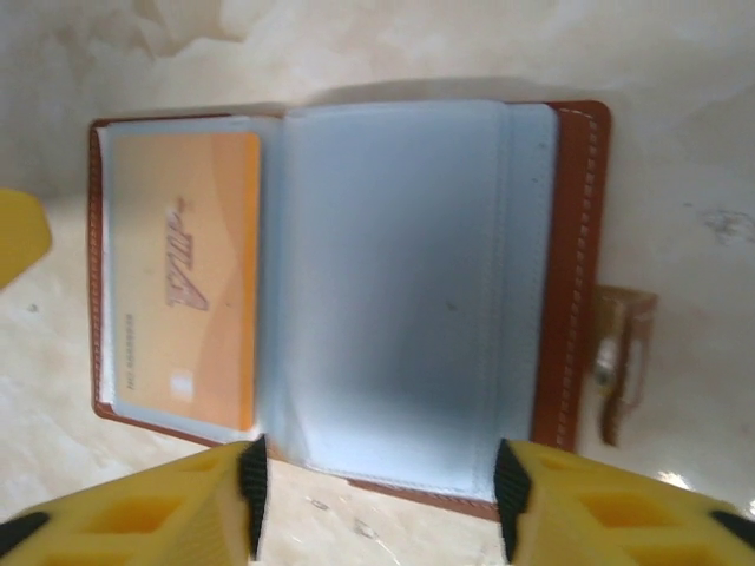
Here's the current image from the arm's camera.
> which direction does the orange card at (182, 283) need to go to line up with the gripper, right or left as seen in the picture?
right
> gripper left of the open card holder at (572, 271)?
yes
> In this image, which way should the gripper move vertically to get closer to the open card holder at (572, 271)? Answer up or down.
up
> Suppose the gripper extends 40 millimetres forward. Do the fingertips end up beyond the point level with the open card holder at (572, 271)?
yes
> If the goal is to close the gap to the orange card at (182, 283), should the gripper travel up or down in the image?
up
